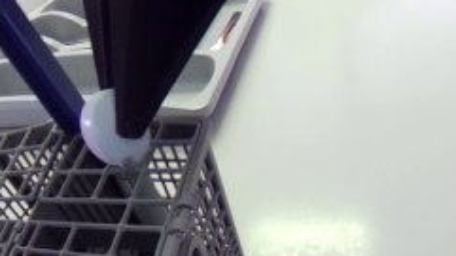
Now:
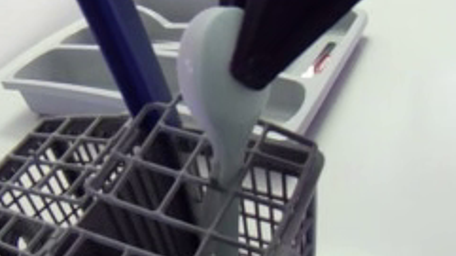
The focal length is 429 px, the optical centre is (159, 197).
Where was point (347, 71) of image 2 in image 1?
[252, 35]
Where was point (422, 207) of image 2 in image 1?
[334, 143]
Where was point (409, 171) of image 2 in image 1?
[319, 114]
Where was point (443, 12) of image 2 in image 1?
out of view
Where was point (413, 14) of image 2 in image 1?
out of view
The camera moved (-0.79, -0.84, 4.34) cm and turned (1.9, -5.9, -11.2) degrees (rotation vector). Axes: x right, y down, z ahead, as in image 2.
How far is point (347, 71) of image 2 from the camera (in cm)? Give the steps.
Match in image 1: (252, 35)
Lens distortion: too large to triangulate
Depth by eye ≈ 40.7 cm
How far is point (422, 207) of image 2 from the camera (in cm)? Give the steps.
Match in image 1: (334, 143)
Lens distortion: too large to triangulate
Depth by eye ≈ 25.7 cm
